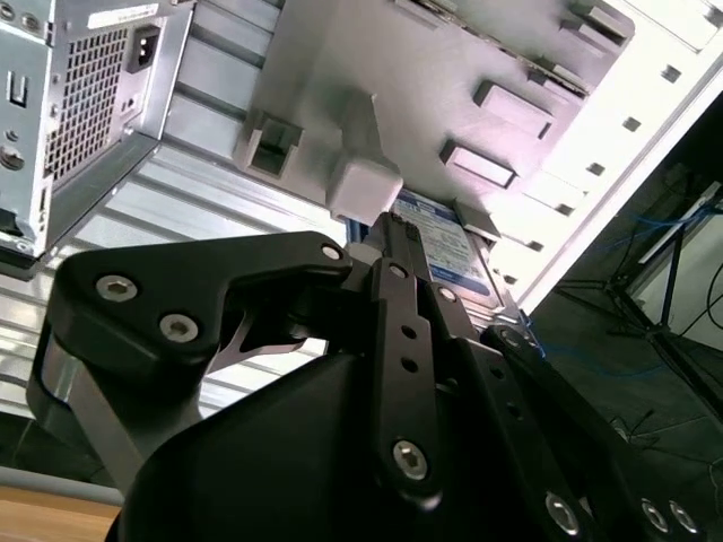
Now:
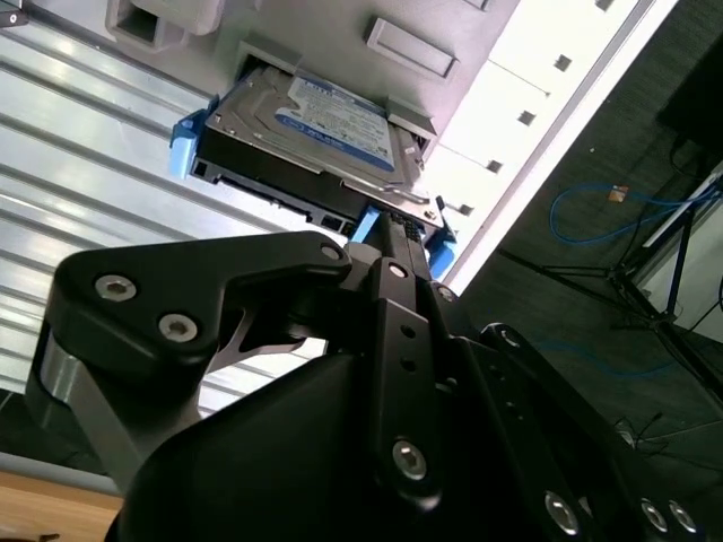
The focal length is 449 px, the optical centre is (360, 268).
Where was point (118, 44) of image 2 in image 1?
[235, 162]
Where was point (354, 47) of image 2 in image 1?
[434, 167]
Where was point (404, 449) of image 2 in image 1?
on the gripper
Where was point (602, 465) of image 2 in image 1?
on the gripper
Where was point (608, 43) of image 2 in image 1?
[635, 157]
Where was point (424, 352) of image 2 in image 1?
on the gripper
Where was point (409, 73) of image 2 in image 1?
[477, 185]
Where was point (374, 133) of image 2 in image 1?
[462, 250]
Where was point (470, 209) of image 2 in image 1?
[514, 280]
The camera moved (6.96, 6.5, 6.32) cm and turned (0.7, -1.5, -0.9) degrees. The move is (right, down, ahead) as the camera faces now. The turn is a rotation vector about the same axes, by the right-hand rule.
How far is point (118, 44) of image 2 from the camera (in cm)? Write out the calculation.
In image 1: (235, 162)
Lens distortion: small
With the camera's turn undone = (235, 162) rotated by (-0.7, 1.5, 0.9) degrees = (250, 167)
Disparity in x = 250 - 118 = 132 px
Pixels from centre = 250 - 360 = -110 px
Depth = (focal length · move right - pixels from centre · move ahead) / disparity = (449 · 6.96 - (-110) · 6.32) / 132 = (3125.04 - (-695.2)) / 132 = 3820.24 / 132 = 28.9 cm
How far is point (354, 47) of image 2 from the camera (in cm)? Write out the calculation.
In image 1: (434, 167)
Lens distortion: small
With the camera's turn undone = (434, 167) rotated by (-0.7, 1.5, 0.9) degrees = (447, 174)
Disparity in y = 174 - 47 = 127 px
Pixels from centre = 174 - 268 = -94 px
Depth = (focal length · move down - pixels from centre · move ahead) / disparity = (449 · 6.5 - (-94) · 6.32) / 127 = (2918.5 - (-594.08)) / 127 = 3512.58 / 127 = 27.7 cm
